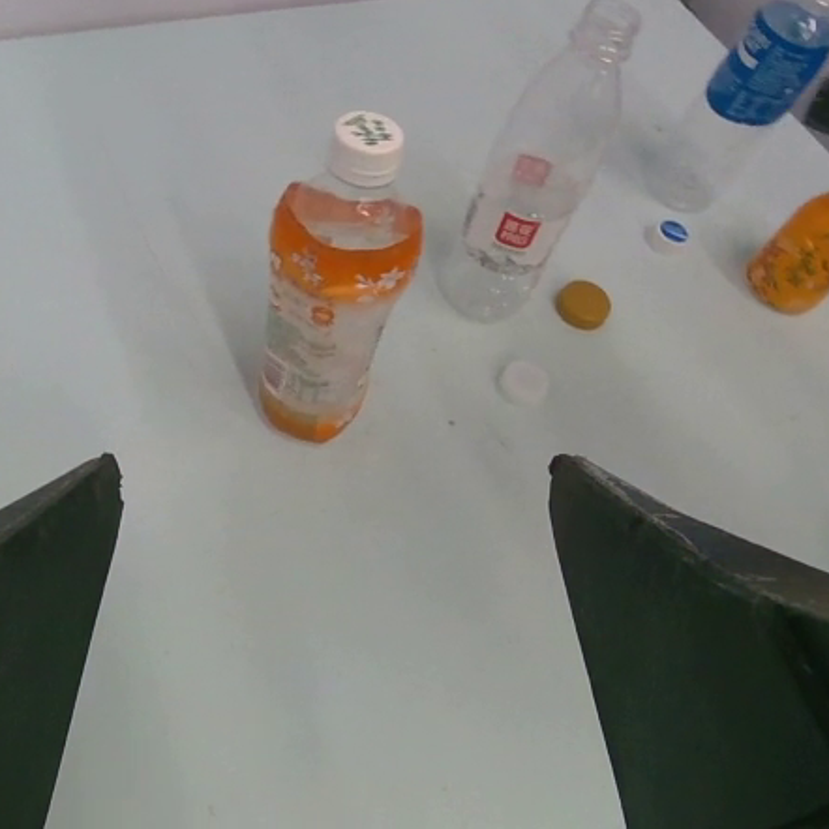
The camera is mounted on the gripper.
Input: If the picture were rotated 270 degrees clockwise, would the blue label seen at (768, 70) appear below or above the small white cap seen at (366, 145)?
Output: above
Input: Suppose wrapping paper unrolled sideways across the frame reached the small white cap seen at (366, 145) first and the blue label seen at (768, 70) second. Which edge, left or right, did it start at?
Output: left
